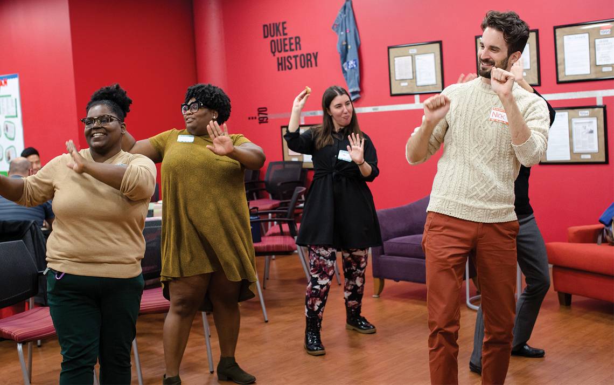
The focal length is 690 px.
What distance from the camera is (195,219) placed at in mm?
3613

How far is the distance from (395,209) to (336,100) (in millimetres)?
1858

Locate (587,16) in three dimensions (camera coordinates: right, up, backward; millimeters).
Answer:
(2520, 1578, -6148)

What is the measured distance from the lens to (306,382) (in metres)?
3.92

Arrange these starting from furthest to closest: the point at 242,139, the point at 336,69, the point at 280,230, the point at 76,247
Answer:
the point at 336,69, the point at 280,230, the point at 242,139, the point at 76,247

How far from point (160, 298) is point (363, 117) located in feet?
14.3

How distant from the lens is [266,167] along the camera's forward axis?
919cm

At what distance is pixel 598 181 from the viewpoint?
20.5 feet

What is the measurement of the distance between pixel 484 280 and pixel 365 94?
5.34 metres

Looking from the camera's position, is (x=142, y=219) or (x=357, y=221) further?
(x=357, y=221)

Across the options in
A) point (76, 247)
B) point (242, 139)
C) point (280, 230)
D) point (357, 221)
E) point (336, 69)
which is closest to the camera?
point (76, 247)

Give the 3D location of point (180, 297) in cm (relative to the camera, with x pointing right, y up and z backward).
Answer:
(-68, -57, -370)

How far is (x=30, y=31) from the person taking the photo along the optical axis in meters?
8.52

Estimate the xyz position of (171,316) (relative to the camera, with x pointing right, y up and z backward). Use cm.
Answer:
(-74, -68, -374)

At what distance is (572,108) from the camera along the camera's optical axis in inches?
249

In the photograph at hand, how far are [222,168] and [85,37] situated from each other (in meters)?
5.43

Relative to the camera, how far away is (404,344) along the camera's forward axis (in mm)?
4539

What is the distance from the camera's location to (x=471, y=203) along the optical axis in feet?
8.75

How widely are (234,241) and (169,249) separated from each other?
0.34 m

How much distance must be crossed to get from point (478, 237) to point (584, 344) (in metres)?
2.18

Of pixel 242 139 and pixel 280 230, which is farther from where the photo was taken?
pixel 280 230

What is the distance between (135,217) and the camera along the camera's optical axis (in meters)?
2.88

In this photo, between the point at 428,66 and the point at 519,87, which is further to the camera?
the point at 428,66
